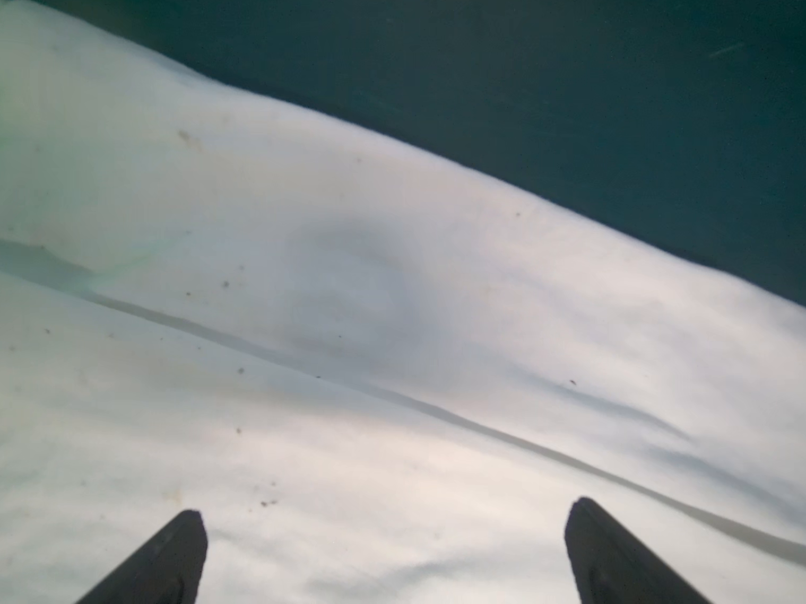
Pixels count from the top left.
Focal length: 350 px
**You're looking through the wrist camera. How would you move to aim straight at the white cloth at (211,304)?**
Translate 68 millimetres to the left and 20 millimetres up.

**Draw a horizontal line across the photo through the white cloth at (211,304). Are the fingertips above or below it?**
In the photo, the fingertips are below the white cloth at (211,304).

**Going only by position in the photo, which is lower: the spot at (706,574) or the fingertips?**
In the photo, the spot at (706,574) appears lower than the fingertips.

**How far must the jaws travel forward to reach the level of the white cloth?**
Something like 71 millimetres.

